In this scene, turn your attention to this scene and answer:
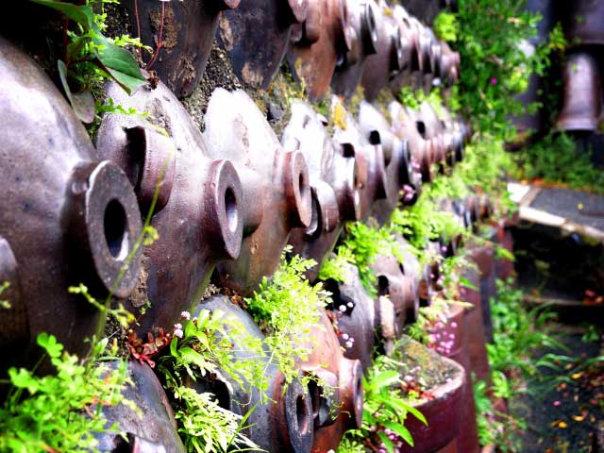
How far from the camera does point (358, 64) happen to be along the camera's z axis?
3.01 meters

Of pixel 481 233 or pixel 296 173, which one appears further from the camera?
pixel 481 233

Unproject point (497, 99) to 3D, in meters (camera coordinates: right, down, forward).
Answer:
(1.67, -1.09, 6.16)

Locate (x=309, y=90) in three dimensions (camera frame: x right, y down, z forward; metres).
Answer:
(0.02, -0.46, 2.45)

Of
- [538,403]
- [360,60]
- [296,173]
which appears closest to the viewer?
[296,173]

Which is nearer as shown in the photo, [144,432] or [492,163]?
[144,432]

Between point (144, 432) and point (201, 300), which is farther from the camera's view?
point (201, 300)

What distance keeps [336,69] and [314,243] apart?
3.12 feet

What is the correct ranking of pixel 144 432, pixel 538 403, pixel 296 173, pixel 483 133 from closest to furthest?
pixel 144 432, pixel 296 173, pixel 538 403, pixel 483 133

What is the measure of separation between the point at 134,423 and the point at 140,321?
0.20 meters

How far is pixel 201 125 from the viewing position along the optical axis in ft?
5.24

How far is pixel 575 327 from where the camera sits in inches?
273

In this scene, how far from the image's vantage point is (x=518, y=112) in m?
6.50

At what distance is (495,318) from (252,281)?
16.0 ft

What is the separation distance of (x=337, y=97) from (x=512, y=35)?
3.61 m

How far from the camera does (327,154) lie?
2238 mm

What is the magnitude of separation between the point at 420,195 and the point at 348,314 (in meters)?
1.92

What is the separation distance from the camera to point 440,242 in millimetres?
3988

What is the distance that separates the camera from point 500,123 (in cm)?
628

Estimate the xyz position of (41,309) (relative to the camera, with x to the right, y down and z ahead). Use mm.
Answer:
(-294, 93, 816)

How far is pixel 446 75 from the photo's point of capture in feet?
17.0

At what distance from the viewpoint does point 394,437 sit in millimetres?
2258

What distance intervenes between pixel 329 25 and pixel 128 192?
1.69 meters
